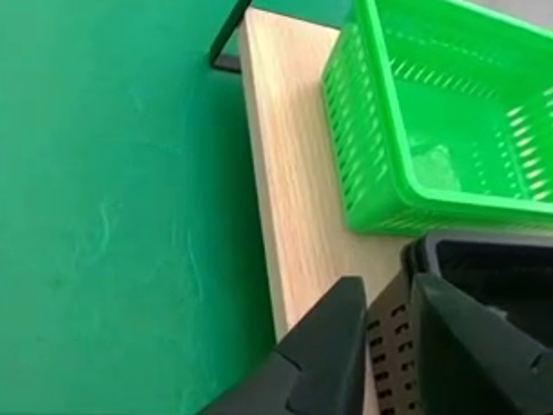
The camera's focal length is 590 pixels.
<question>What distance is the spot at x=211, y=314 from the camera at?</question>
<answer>0.273 m</answer>
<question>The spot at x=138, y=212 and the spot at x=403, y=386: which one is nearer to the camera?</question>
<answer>the spot at x=403, y=386</answer>
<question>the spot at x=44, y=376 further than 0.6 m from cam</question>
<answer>no</answer>
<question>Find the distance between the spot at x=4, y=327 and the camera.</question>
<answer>0.234 m</answer>
